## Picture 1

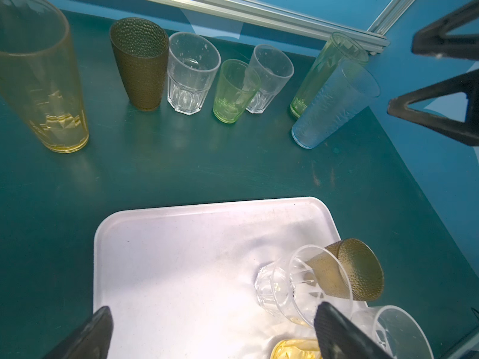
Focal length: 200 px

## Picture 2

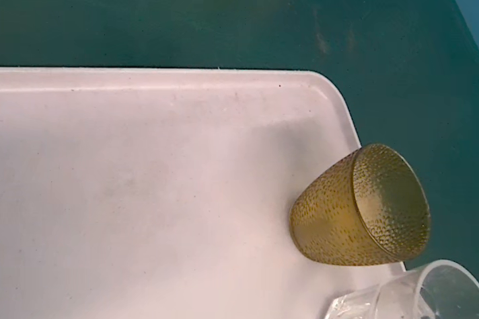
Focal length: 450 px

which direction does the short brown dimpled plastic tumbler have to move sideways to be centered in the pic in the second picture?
Left
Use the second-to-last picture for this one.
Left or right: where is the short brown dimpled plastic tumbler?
Left
